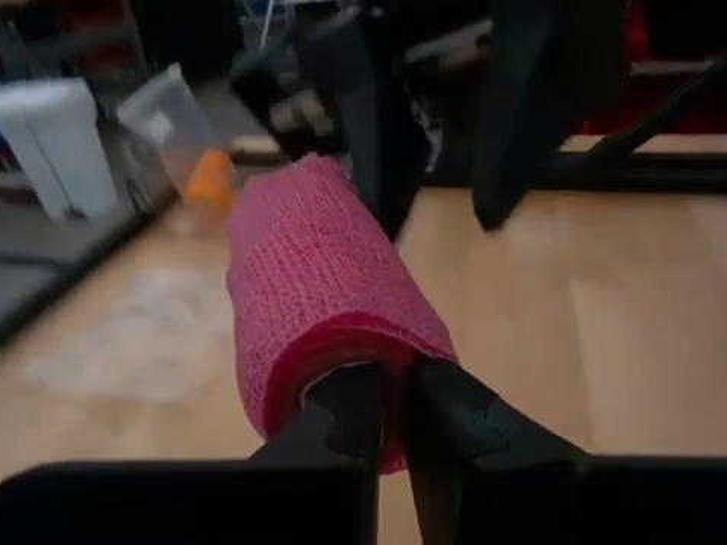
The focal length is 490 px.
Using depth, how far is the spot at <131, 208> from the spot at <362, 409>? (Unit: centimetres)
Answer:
61cm.
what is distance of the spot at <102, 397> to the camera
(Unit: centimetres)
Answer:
36cm.
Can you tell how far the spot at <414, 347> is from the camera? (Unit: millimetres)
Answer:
91mm.
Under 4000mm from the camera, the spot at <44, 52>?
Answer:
Yep.
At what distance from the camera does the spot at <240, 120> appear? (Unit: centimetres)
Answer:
353cm.
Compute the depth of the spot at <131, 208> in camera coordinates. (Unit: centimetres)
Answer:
60cm.
